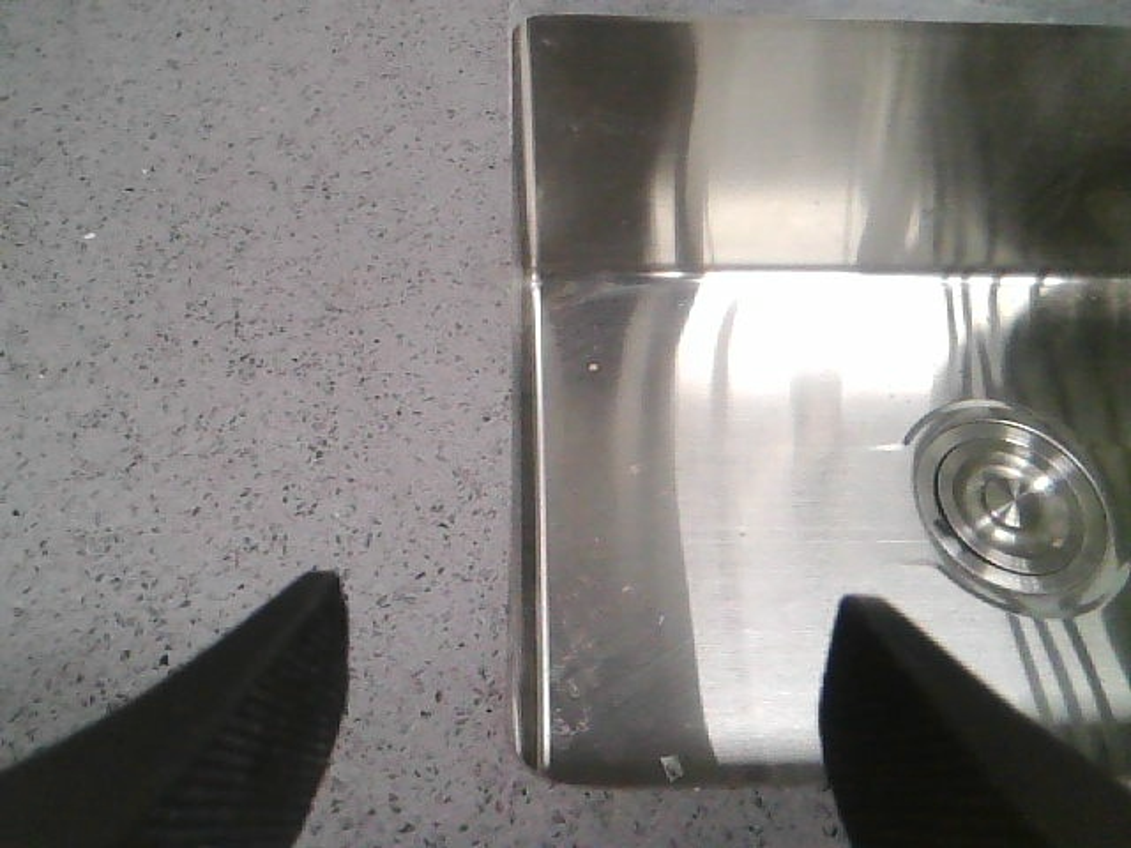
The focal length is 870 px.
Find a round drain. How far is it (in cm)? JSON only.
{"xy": [1011, 502], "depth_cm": 50.8}
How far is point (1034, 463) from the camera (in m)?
0.52
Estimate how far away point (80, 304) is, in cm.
30.1
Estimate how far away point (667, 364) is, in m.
0.54
